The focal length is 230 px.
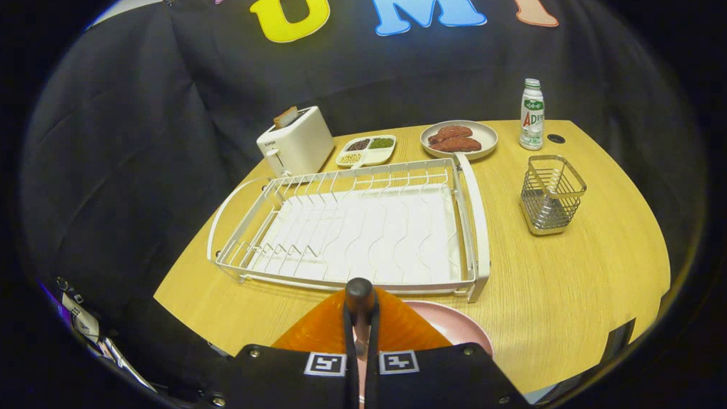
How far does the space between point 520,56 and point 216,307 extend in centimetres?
108.7

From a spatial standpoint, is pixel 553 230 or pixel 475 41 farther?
pixel 475 41

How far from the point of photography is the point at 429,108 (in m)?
0.675

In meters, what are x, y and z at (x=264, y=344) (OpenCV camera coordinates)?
(-0.142, 0.232, 0.256)

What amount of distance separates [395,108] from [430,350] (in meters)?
0.763

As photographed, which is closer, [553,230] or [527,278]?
[527,278]

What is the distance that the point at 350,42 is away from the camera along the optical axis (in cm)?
55.9

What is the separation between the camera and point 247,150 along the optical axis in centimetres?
91.6

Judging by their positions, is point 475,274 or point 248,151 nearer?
point 475,274

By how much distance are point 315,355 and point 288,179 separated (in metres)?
0.476

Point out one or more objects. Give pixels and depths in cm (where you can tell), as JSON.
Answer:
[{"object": "small wire basket", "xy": [551, 195]}, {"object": "spoon", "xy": [360, 293], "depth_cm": 10.5}, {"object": "white wire dish rack", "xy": [358, 229]}, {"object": "table", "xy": [578, 290]}, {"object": "white toaster", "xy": [296, 140], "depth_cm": 52.9}, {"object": "small bottle", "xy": [533, 113], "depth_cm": 38.8}]

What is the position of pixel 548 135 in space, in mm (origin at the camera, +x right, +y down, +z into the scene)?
(538, -226, 491)

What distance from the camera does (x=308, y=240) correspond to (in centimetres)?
41.3

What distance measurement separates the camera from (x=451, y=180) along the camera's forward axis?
438mm

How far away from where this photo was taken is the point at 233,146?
91.2 centimetres

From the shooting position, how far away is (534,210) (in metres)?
0.288

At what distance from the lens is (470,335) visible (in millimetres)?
201

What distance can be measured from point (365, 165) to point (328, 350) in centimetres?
53.0
